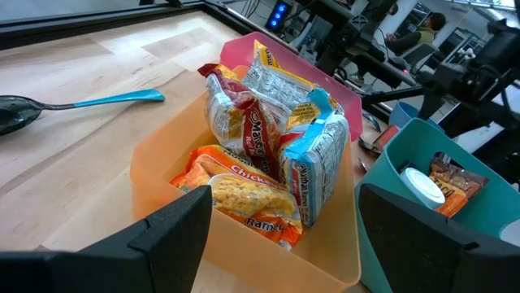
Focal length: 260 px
Alignment to the spoon at (20, 109), two components please: lateral and vertical. I need it in mm.

left by 217 millimetres, up by 11 millimetres

Alignment to the pink bin at (237, 50), two components please: lateral and vertical. I need it in mm.

left by 56 millimetres, up by 61 millimetres

How far apart are the fingertips and the orange bin at (183, 134), in mm?

161 millimetres

Would a 70 millimetres advance of the TCP along its approach vector fall short of the spoon at (20, 109)? Answer yes or no.

yes

